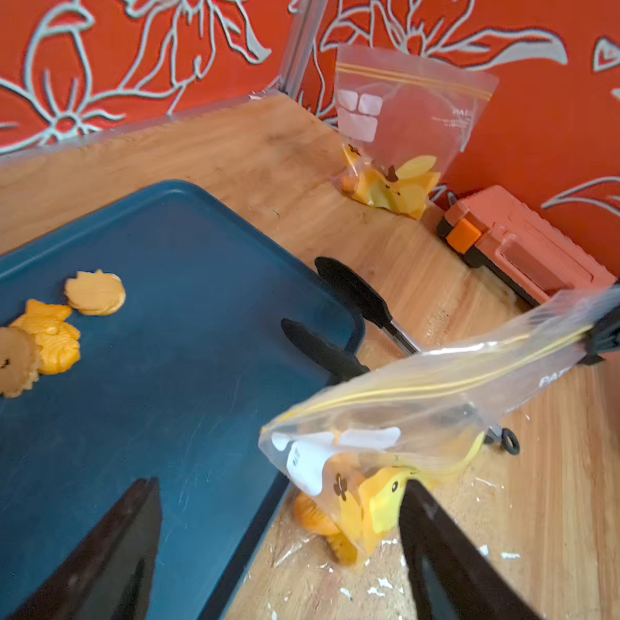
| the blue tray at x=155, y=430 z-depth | 24.0 cm |
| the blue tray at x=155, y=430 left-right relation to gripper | Left |
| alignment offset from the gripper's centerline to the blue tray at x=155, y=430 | Left 8.7 cm / down 9.6 cm |
